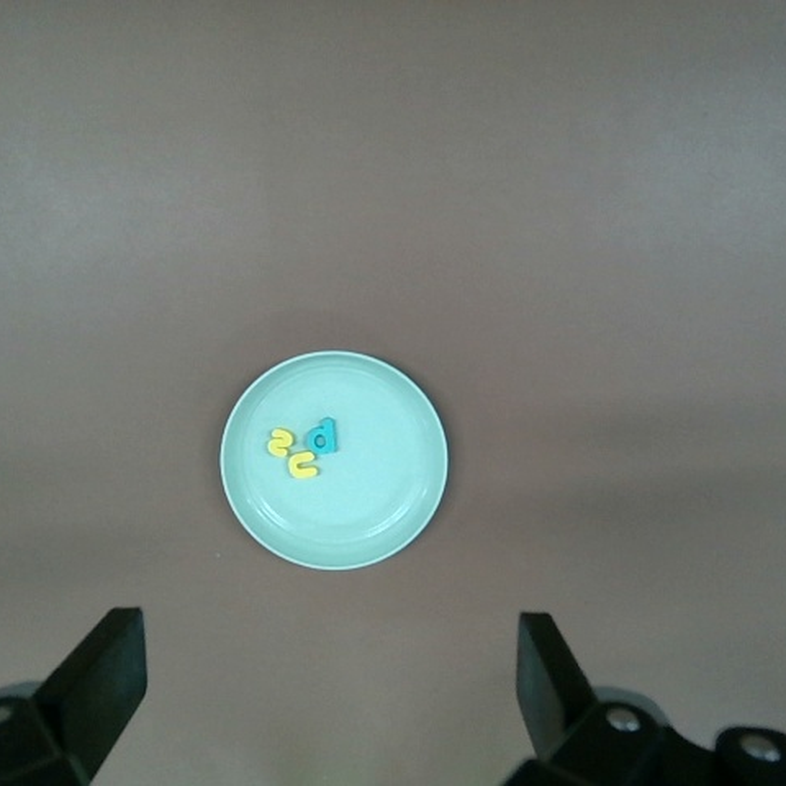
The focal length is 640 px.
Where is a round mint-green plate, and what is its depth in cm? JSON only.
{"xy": [369, 500], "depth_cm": 58.2}
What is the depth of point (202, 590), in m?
0.603
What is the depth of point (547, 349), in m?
0.565
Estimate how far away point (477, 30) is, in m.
0.517
